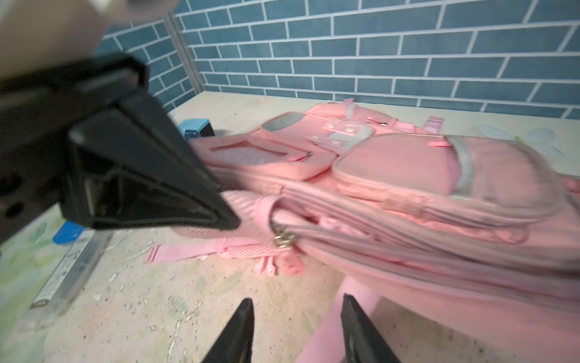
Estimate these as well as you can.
> The point at column 322, row 298 is it farther from camera than the point at column 429, row 126? Yes or no?
No.
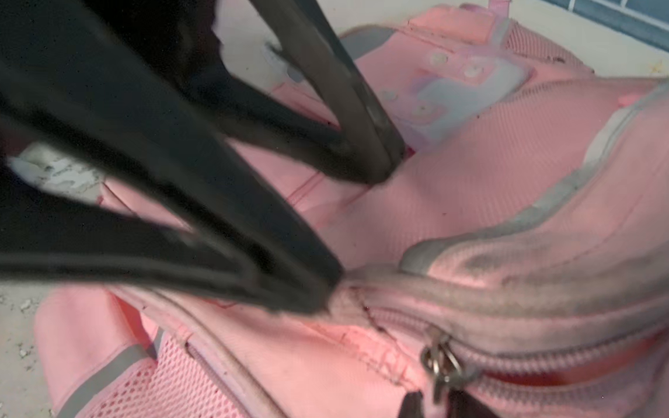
> The point at column 53, row 353 is it farther from camera than the point at column 364, row 90? Yes or no?
Yes.
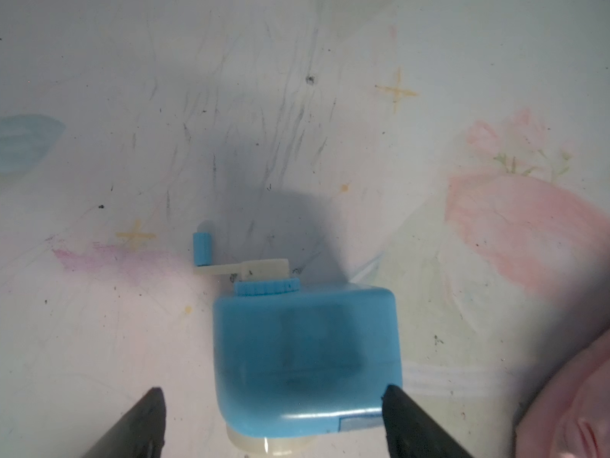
> The pencil sharpener @ column 305, row 341 is it farther from camera than the point at column 344, row 144? Yes or no?
No.
